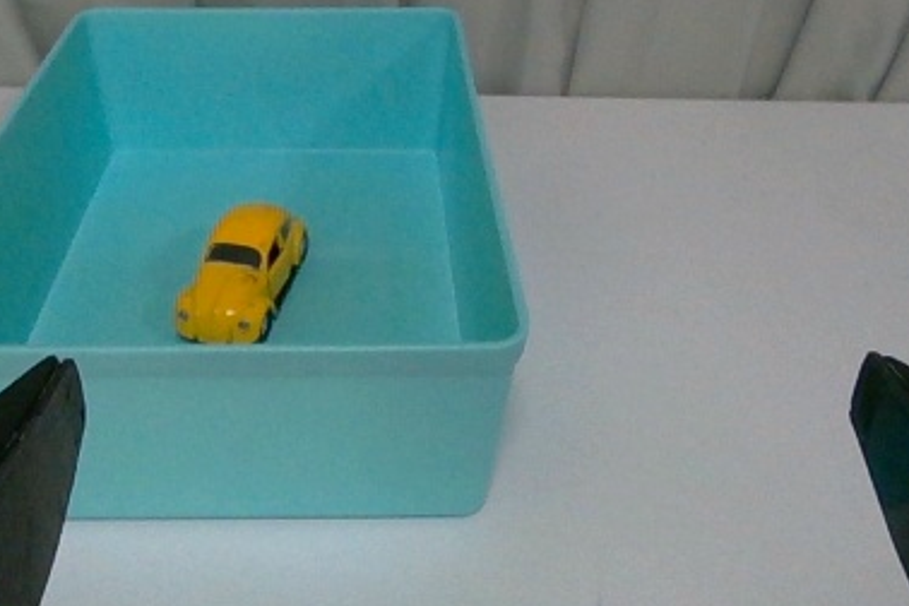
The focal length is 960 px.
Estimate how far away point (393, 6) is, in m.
0.59
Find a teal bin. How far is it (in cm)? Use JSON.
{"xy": [162, 119], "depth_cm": 61.4}
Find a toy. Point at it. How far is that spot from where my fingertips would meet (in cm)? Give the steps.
Where the fingertips would meet: pixel (451, 365), depth ≈ 10.2 cm
Toy: pixel (258, 244), depth ≈ 45.4 cm
Forward = object depth - fingertip depth = 45.4 - 10.2 = 35.2 cm
Right of the fingertips ≈ -6.0 cm
Down from the fingertips ≈ 1.7 cm
Distance = sqrt(forward^2 + right^2 + down^2) = sqrt(35.2^2 + (-6.0)^2 + 1.7^2) = 35.7 cm
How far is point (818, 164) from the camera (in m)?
0.66
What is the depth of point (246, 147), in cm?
62.2
